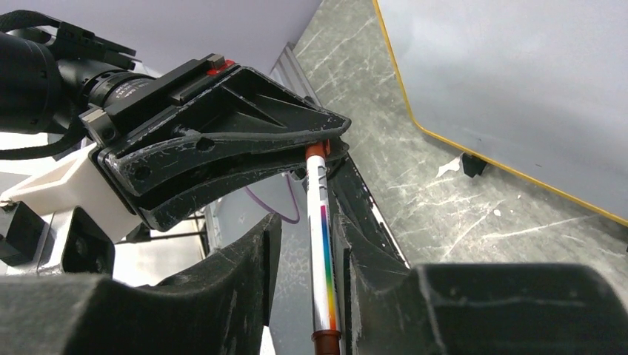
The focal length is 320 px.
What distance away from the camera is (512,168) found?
33.0 cm

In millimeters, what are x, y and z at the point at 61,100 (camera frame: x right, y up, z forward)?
(-162, 48, 199)

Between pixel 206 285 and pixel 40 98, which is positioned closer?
pixel 206 285

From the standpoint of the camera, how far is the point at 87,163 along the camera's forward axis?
16.0cm

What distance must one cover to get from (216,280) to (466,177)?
388mm

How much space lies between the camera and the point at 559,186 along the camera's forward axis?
11.55 inches

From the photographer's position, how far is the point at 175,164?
165 millimetres

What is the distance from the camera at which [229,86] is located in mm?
196

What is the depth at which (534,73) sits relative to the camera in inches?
9.31

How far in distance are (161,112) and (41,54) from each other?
0.085 meters

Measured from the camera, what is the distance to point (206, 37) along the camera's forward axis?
2.332ft

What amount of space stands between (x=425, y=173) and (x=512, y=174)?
111 millimetres

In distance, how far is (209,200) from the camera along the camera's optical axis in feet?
0.636

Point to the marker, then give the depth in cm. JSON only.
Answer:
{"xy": [323, 245], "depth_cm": 13.6}

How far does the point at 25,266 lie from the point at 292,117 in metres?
0.144

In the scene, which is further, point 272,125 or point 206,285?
point 272,125

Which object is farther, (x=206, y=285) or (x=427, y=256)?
(x=427, y=256)

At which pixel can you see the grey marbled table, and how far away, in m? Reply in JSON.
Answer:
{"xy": [415, 200], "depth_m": 0.449}

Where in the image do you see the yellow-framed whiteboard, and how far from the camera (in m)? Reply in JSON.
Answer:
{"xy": [518, 74], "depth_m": 0.248}

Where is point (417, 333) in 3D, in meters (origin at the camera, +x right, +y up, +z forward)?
(0.010, -0.016, 0.033)
